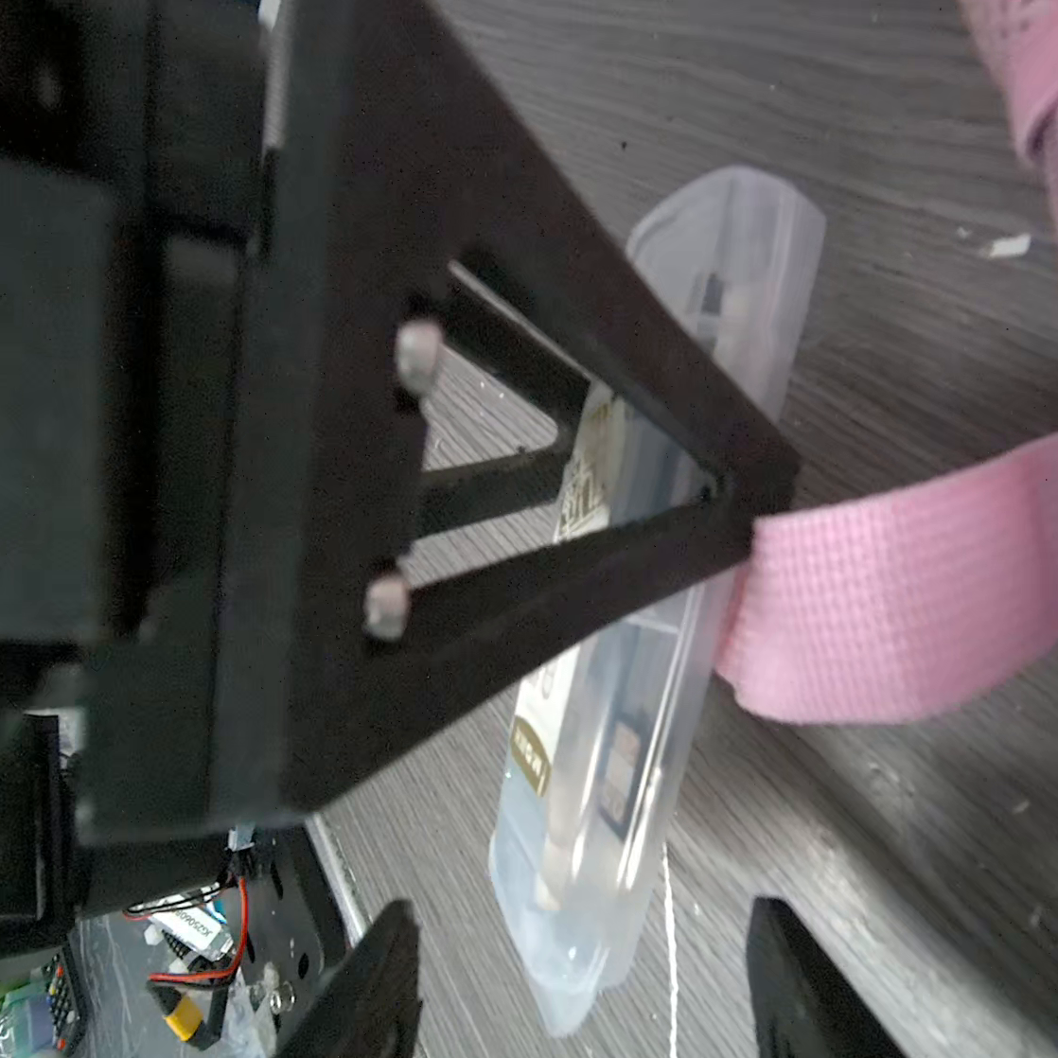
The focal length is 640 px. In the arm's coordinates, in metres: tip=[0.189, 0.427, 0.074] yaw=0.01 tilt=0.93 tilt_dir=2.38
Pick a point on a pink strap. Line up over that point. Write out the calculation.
Pink strap: pixel (914, 591)
Spot straight below the gripper: (583, 929)
Offset right in the picture ~ 0.043 m
Offset up in the picture ~ 0.046 m
Picture right, in the arm's axes = (cos(yaw), sin(yaw)) = (cos(0.01), sin(0.01)) = (1.000, 0.010)
Picture up, in the arm's axes = (-sin(yaw), cos(yaw)) = (-0.010, 1.000)
Move = offset right * picture right + offset up * picture up = 0.043 * (1.000, 0.010) + 0.046 * (-0.010, 1.000) = (0.043, 0.046) m
New position = tip + move = (0.189, 0.427) + (0.043, 0.046) = (0.232, 0.473) m
Distance to move = sqrt(0.043**2 + 0.046**2) = 0.063 m
Lined up to begin with (within 0.02 m)? 0.063 >= 0.02, so no
